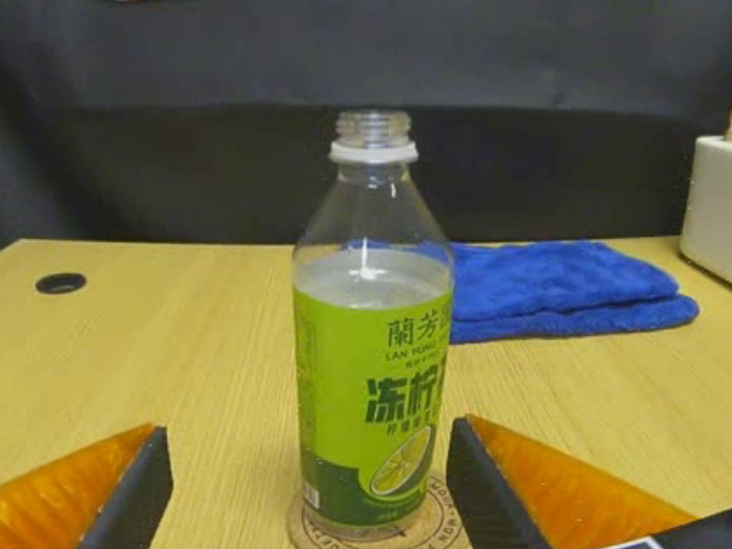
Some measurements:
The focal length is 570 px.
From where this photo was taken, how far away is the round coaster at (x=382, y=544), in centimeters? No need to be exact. The depth is 22cm.
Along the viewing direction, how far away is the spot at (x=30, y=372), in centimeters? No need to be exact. I'd estimate 35cm.
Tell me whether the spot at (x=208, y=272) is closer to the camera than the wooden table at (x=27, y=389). no
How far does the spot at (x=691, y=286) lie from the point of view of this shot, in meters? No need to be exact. Approximately 0.50m.
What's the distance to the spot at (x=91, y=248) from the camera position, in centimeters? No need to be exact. Roughly 62cm from the viewpoint.
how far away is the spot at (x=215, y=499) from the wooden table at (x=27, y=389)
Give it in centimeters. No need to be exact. Straight line: 17cm.
